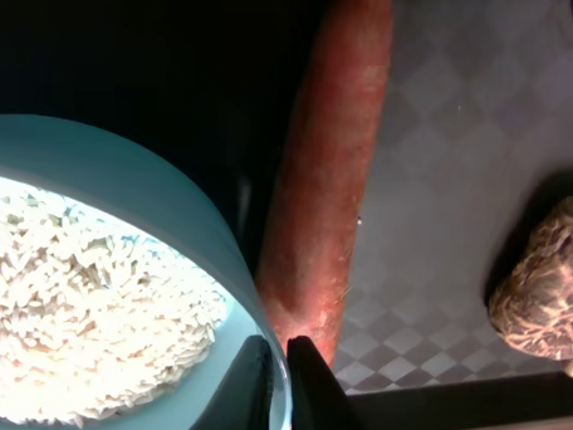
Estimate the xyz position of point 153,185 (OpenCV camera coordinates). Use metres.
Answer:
(-0.028, -0.006, 0.086)

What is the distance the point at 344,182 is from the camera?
0.311ft

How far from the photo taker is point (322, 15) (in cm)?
8.9

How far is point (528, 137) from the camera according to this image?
112 millimetres

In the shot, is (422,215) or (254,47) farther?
(422,215)

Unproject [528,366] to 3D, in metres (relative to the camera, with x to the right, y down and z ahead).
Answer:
(0.102, 0.064, 0.173)

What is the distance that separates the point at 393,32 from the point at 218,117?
1.79 inches

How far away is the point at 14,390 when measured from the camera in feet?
0.379

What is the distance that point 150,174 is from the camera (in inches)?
3.53

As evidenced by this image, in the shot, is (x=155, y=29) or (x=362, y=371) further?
(x=362, y=371)

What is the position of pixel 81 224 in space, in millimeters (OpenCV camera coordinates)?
(-53, 2, 104)

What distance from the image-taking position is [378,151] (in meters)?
0.109

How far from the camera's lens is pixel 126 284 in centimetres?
11.1

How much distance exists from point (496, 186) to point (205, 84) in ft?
0.286

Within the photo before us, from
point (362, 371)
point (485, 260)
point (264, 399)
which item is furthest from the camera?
point (362, 371)

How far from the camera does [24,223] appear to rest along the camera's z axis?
3.96 inches

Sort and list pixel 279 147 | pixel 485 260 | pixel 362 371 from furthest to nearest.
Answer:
pixel 362 371, pixel 485 260, pixel 279 147

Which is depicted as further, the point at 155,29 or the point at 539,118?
the point at 539,118

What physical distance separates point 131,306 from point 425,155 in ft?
0.299

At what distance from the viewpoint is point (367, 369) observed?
0.161m

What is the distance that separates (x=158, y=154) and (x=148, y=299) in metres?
0.042

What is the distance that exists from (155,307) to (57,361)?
32 mm

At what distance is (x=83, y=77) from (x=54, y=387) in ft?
0.294
